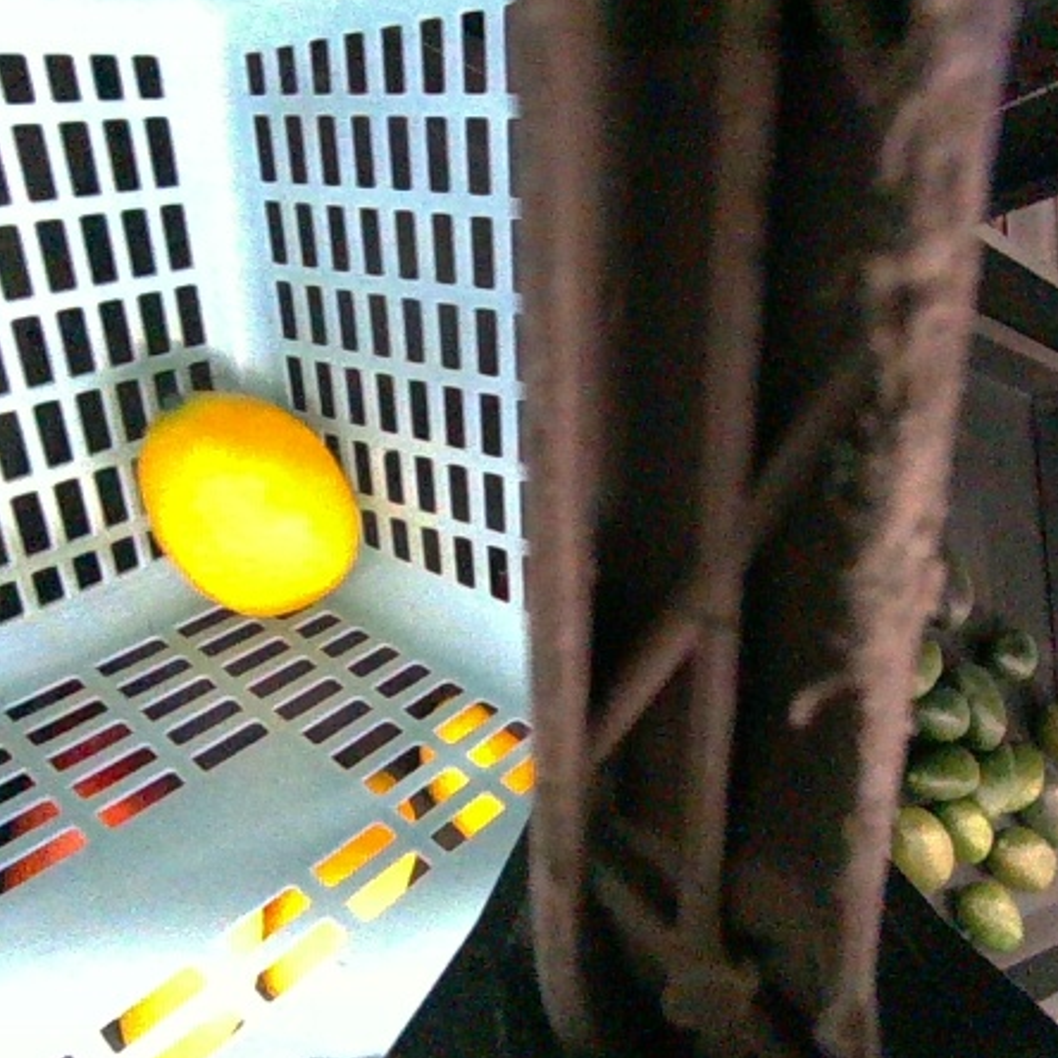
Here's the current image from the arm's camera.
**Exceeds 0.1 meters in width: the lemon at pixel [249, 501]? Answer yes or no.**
No

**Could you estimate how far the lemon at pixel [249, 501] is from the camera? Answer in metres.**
0.284 meters

